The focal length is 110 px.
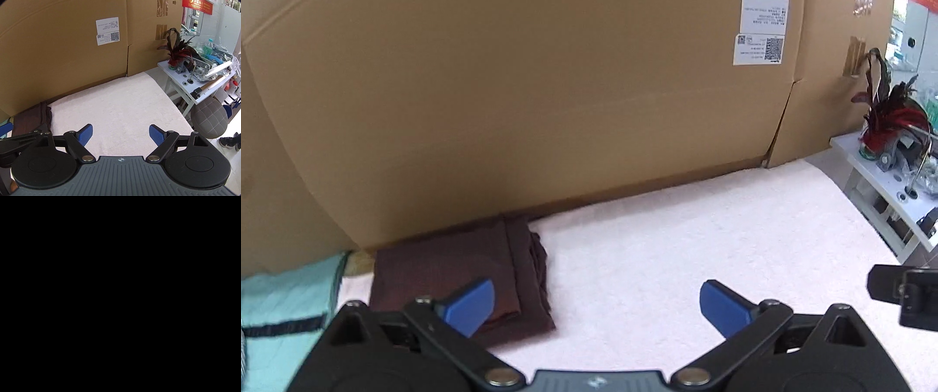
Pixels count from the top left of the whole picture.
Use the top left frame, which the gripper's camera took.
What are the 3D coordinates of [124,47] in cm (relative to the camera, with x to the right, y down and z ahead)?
(1.0, -18.7, 37.8)

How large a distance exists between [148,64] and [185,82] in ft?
0.630

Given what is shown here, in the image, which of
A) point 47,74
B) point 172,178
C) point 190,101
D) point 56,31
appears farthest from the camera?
point 190,101

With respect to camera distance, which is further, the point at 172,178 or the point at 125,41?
the point at 125,41

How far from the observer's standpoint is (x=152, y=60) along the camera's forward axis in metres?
0.494

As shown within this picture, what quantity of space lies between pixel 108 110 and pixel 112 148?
0.456ft

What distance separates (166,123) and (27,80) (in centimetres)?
50.8

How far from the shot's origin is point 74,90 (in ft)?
1.447

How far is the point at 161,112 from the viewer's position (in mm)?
367

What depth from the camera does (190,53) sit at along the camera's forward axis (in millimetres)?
336

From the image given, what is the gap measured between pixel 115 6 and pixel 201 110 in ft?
2.369

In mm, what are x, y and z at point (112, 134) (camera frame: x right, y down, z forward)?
(-29, 105, 332)

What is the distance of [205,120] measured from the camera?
1.779ft

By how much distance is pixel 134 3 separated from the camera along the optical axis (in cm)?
26.0

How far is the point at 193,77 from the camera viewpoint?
42.6 cm

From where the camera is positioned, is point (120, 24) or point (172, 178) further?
point (120, 24)

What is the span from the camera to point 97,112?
38.7 cm
